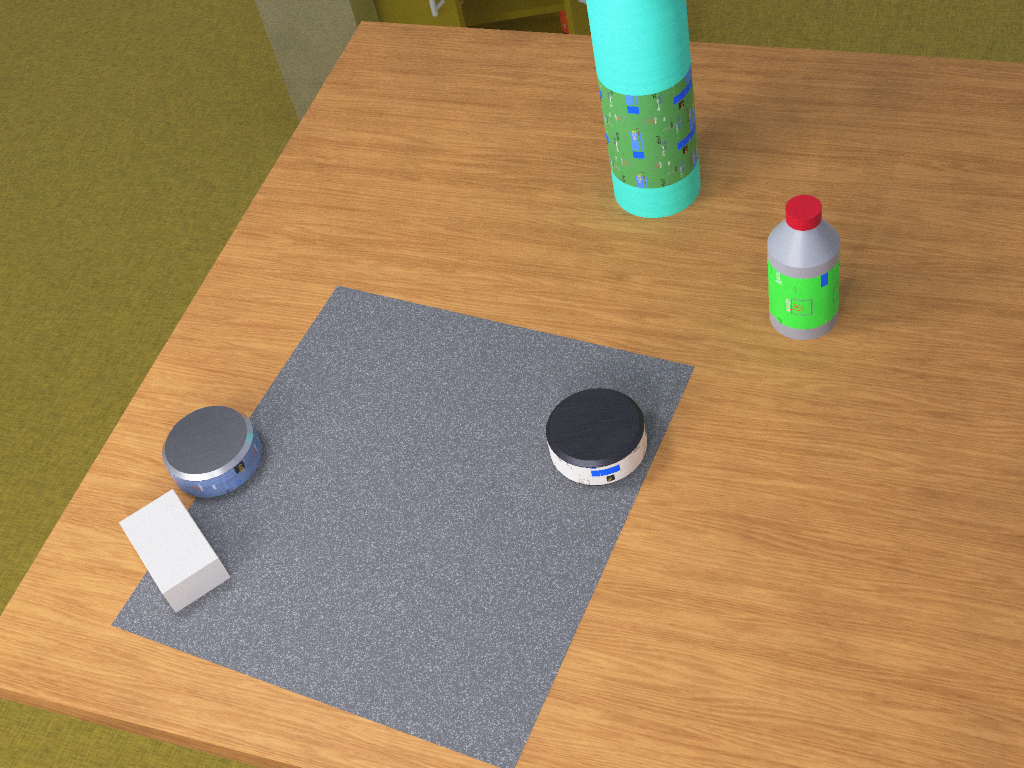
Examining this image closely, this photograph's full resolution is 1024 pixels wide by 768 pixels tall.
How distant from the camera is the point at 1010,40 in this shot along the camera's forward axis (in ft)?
9.144

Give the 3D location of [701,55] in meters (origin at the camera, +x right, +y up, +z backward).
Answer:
(0.210, 0.365, -1.496)

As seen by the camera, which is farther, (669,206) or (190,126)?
(190,126)

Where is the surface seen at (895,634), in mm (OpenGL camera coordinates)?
(291, -190, -1022)

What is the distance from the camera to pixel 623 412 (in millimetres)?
1154

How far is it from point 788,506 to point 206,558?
48.7 centimetres

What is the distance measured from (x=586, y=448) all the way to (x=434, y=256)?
1.067 feet

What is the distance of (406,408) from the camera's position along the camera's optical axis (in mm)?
1244

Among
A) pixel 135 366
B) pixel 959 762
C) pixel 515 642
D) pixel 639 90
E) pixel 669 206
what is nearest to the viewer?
pixel 959 762

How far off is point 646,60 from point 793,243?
21.4 centimetres

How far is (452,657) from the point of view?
1.072 metres

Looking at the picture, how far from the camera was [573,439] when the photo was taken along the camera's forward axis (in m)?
1.145

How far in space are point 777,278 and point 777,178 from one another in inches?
8.54

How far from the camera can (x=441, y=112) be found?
1.509m

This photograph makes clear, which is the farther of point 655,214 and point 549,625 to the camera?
point 655,214

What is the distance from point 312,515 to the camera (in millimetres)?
1184

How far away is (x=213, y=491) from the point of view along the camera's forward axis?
120.3 centimetres
